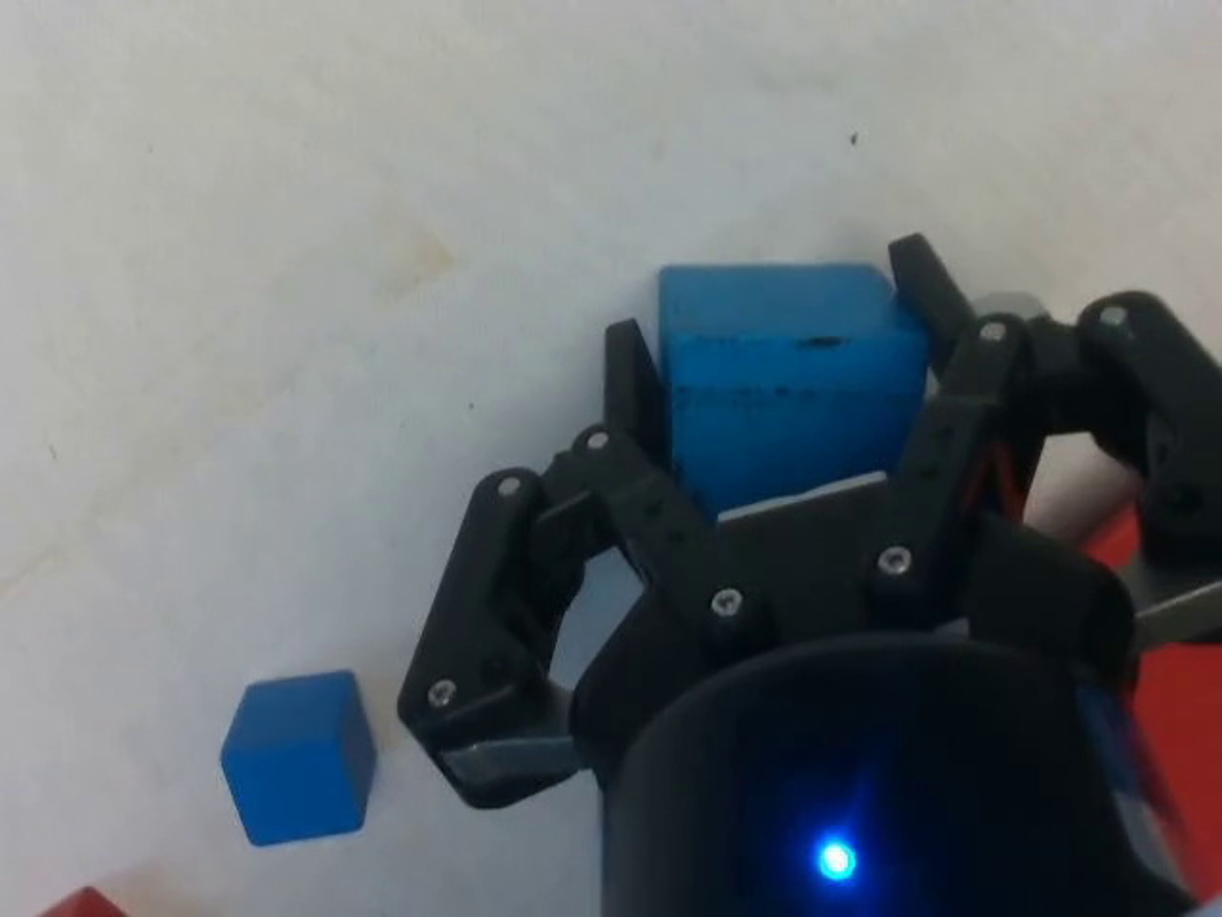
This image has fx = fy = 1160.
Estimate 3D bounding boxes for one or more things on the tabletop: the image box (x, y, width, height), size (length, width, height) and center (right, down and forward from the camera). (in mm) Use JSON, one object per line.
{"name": "small blue cube", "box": [221, 671, 155, 175], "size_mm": [30, 29, 30], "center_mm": [-77, 74, 295]}

